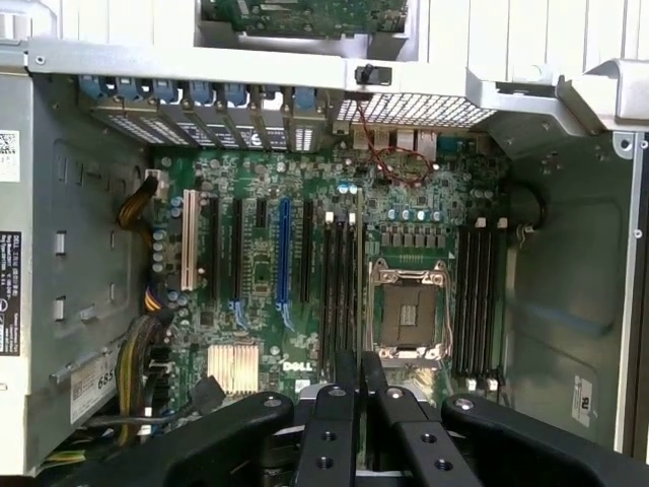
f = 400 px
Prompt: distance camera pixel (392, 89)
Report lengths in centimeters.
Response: 21 centimeters.

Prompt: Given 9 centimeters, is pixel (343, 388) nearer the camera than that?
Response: No.

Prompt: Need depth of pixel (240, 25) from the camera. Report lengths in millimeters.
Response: 342 millimeters.

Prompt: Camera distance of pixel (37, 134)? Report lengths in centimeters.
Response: 21 centimeters.

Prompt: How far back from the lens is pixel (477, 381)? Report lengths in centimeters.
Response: 38 centimeters.

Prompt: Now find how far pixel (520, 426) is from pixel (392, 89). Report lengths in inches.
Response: 7 inches.

